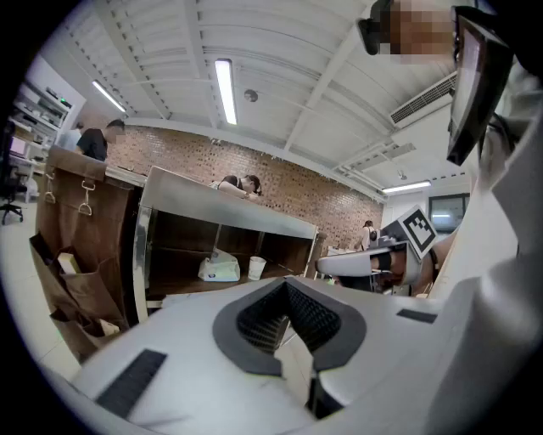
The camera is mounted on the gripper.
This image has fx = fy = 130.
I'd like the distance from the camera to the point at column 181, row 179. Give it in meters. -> 0.220 m
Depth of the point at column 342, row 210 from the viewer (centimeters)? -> 287.7 cm
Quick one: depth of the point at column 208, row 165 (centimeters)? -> 212.0 cm
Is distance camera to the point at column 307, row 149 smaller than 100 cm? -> no
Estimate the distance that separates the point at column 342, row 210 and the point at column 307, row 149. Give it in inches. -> 63.1 in
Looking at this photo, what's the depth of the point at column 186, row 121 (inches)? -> 75.7 in
